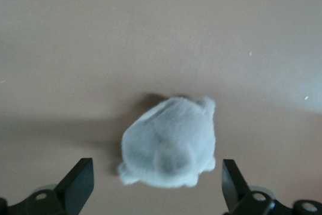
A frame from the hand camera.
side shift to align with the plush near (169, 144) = 0.8 cm to the right
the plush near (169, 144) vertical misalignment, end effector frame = 1.2 cm up
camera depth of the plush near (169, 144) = 19.2 cm
